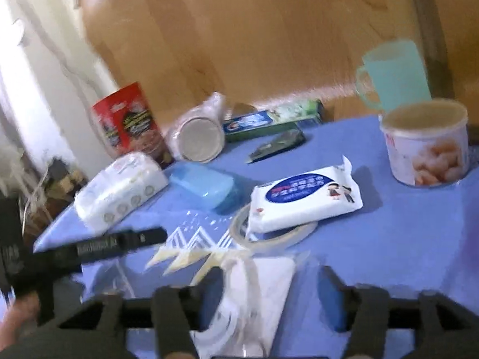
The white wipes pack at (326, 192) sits 26.1 cm from the camera.
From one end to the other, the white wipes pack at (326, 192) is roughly 10.3 cm.
